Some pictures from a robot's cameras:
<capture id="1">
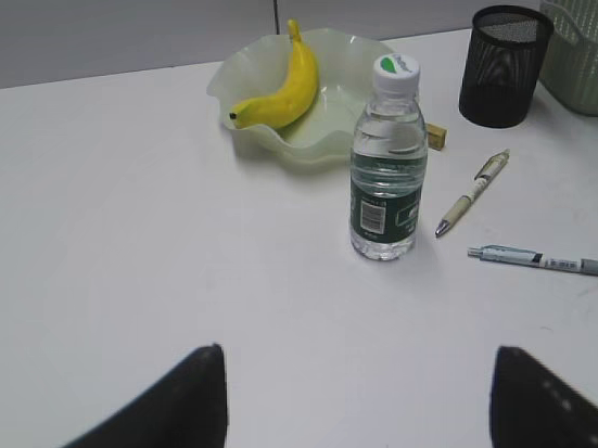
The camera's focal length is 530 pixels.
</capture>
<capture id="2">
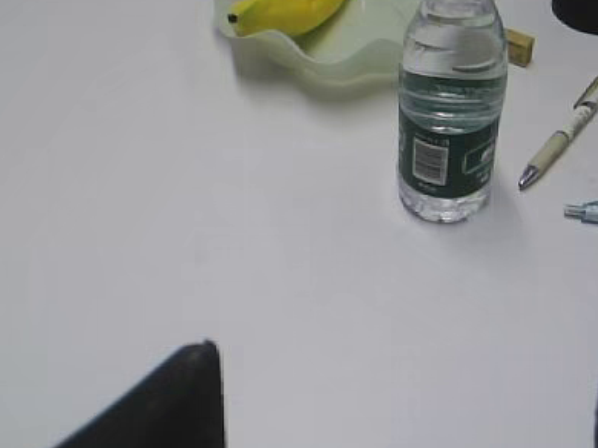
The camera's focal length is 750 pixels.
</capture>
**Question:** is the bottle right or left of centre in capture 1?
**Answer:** Right.

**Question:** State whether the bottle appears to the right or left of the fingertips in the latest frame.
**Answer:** Right.

